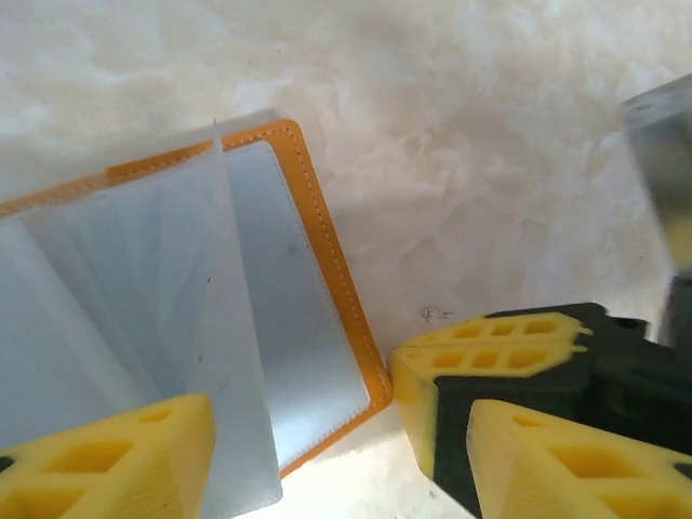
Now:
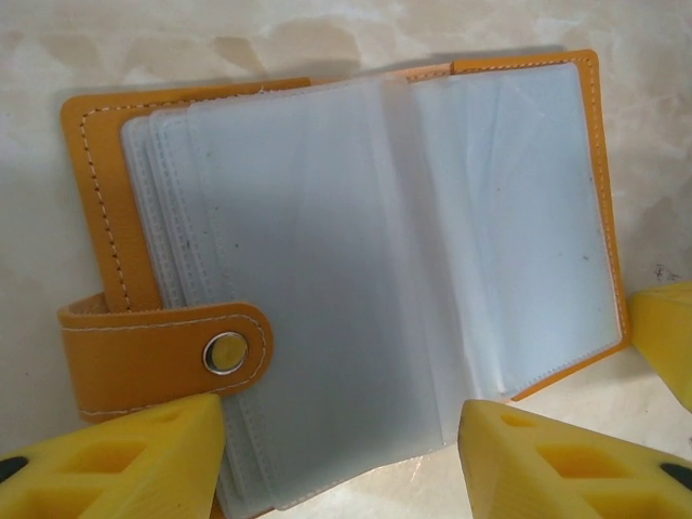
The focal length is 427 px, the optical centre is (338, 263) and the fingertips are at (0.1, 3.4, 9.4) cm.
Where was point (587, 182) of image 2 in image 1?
[306, 255]
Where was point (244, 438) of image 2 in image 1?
out of view
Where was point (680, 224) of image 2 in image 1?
[447, 260]
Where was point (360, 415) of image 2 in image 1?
out of view
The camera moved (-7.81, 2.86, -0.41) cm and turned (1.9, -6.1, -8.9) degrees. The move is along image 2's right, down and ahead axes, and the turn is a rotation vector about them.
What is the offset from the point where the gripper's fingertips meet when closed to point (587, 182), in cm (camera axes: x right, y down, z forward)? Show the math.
Same point in image 1: (306, 255)
Lens distortion: small
With the camera's turn undone = (306, 255) rotated by (-1.9, 6.1, 8.9) degrees = (352, 268)
Parallax in x = 352 - 587 = -235 px
Pixels from centre = 352 - 338 = 14 px
Depth = (focal length * move right - pixels from centre * move ahead) / parallax = (427 * (-7.81) - 14 * (-0.41)) / (-235) = (-3334.87 - (-5.74)) / (-235) = -3329.13 / (-235) = 14.2 cm
Right of the camera = (x - centre x) * depth / focal length = (587 - 338) * 14.2 / 427 = 8.3 cm
Down from the camera = (y - centre y) * depth / focal length = (182 - 263) * 14.2 / 427 = -2.7 cm
From the fingertips = (right, down, depth) - fingertips = (8.3, -2.7, 14.2) - (0.1, 3.4, 9.4) = (8.2, -6.1, 4.8) cm
Would closing now pinch that exact spot? no
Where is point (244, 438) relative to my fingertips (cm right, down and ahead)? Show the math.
Same point in image 1: out of view, so can't triangulate
Depth ≈ 9.6 cm
Right of the camera = (x - centre x) * depth / focal length = (244 - 338) * 9.6 / 427 = -2.1 cm
Down from the camera = (y - centre y) * depth / focal length = (438 - 263) * 9.6 / 427 = 3.9 cm
From the fingertips = (right, down, depth) - fingertips = (-2.1, 3.9, 9.6) - (0.1, 3.4, 9.4) = (-2.2, 0.5, 0.2) cm
Would closing now pinch that exact spot? maybe
